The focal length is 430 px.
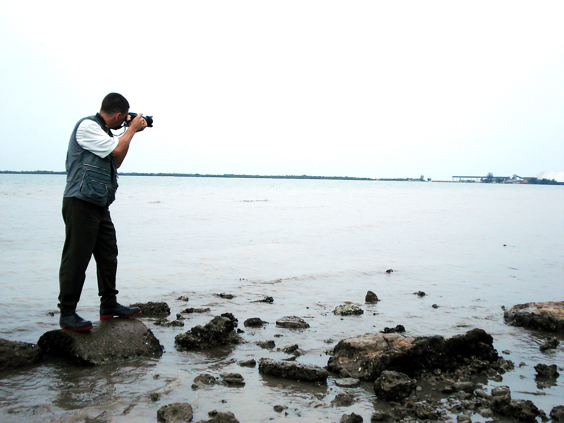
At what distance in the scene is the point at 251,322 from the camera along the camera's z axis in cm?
525

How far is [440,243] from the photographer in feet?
44.4

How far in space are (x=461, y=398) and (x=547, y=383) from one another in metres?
0.93

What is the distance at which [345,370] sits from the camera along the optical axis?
385cm

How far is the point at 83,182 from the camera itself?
394 cm

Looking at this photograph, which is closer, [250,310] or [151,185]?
[250,310]

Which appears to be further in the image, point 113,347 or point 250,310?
point 250,310

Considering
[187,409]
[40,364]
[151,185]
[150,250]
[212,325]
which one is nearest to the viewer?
[187,409]

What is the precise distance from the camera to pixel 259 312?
19.3 feet

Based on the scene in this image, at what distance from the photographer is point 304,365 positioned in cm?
379

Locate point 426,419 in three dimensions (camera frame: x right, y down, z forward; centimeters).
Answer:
(103, 148, 305)

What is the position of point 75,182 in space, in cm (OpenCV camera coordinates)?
(-191, -27, 397)

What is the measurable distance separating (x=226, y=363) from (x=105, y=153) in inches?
89.7

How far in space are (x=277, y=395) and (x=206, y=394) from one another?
0.56 metres

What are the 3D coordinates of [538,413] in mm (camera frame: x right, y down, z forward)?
(1860, 1468, 3102)

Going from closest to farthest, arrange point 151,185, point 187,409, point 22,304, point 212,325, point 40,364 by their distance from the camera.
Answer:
point 187,409 → point 40,364 → point 212,325 → point 22,304 → point 151,185

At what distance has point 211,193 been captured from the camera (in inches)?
2031

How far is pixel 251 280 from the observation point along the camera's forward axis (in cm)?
800

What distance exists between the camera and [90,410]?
306cm

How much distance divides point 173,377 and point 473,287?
589cm

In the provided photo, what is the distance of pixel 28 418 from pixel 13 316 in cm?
294

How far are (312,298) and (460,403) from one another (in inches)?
141

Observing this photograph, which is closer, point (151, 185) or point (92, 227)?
point (92, 227)
